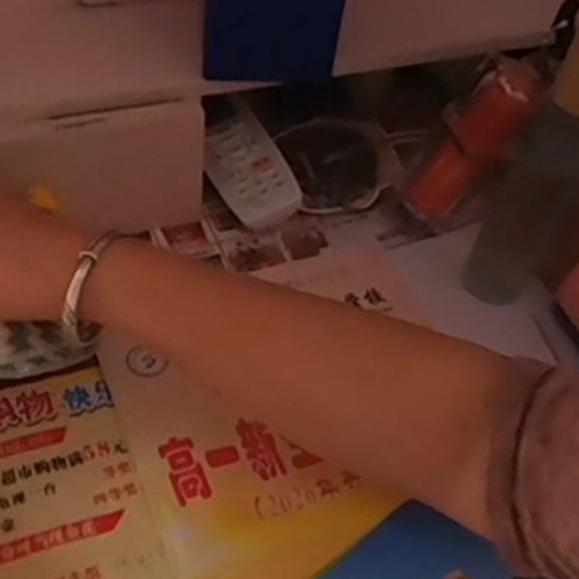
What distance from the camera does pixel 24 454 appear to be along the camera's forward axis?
0.399m

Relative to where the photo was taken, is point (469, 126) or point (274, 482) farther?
point (469, 126)

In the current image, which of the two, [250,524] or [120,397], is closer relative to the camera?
[250,524]

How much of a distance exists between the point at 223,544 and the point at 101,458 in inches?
3.29

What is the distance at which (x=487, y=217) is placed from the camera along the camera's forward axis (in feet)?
1.828

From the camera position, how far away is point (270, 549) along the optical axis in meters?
0.376

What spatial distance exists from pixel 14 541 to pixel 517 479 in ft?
0.796

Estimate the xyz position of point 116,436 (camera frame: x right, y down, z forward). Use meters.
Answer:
(-0.096, 0.082, 0.414)

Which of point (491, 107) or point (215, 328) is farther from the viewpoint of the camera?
point (491, 107)

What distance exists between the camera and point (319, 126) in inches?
23.34

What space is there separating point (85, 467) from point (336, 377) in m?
0.160

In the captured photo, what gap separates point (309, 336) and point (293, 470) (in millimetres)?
110

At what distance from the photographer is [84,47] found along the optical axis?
0.538 m

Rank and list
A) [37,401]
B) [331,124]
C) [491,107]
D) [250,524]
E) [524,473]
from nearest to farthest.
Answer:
[524,473], [250,524], [37,401], [491,107], [331,124]

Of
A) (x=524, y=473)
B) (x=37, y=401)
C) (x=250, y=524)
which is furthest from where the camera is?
(x=37, y=401)

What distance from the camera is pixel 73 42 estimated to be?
1.760 feet

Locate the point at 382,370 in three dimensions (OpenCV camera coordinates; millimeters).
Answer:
(40, 35, 328)

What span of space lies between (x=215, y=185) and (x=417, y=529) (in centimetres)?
27.4

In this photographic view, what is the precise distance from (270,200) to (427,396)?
0.749 feet

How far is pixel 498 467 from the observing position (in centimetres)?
31.8

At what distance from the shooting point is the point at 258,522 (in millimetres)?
385

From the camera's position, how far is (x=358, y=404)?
33.3 centimetres

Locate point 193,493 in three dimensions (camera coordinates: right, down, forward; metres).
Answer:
(-0.050, 0.107, 0.391)
